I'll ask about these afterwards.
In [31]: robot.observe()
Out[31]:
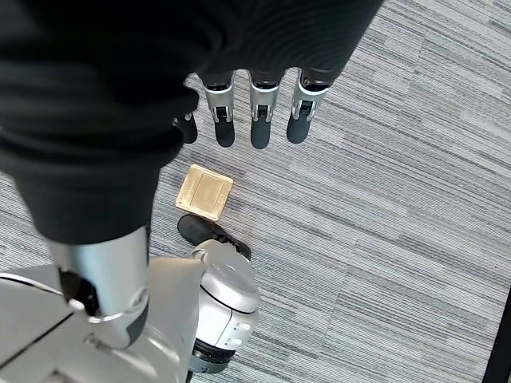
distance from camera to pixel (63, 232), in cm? 9.0 centimeters
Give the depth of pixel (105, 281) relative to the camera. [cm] 11.3 centimeters
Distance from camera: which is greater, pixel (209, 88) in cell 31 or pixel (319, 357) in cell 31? pixel (319, 357) in cell 31
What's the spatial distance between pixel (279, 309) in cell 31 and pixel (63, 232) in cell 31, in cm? 57.9 centimeters
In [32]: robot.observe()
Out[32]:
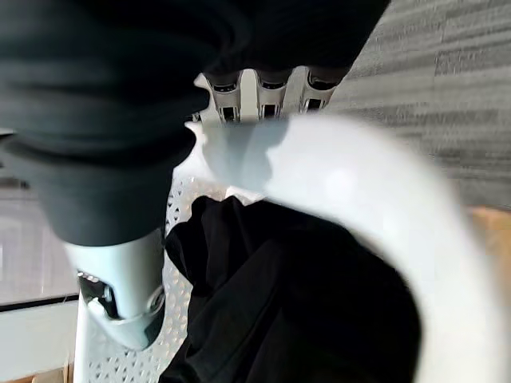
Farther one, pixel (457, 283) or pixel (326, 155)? pixel (326, 155)
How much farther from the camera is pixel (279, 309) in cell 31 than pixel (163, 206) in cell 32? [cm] 52.9 centimeters
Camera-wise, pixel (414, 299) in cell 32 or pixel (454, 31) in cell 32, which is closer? pixel (414, 299) in cell 32
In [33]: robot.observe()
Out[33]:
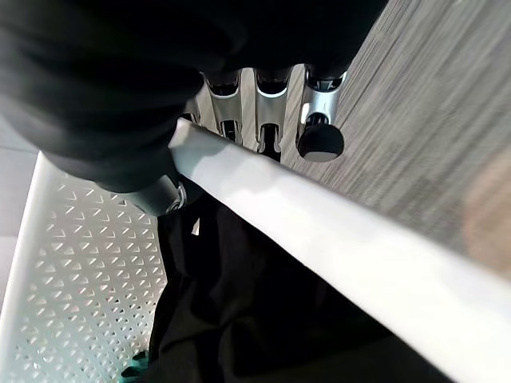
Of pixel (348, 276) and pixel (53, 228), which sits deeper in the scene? pixel (53, 228)
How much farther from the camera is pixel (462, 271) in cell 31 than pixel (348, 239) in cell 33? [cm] 55.9 centimeters
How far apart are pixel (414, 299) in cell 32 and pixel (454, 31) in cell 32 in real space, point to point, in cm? 61.2 centimeters
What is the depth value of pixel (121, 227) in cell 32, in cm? 6.0 centimeters
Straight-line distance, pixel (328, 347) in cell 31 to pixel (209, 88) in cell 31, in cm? 65.9 centimeters
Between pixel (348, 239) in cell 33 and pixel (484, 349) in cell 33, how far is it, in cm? 3.5 centimeters
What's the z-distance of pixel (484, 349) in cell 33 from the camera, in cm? 5.2 centimeters
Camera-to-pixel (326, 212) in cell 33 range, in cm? 7.4 centimeters
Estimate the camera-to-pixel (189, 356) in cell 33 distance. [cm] 14.0 centimeters
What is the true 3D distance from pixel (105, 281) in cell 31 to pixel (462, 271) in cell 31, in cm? 80.7 centimeters
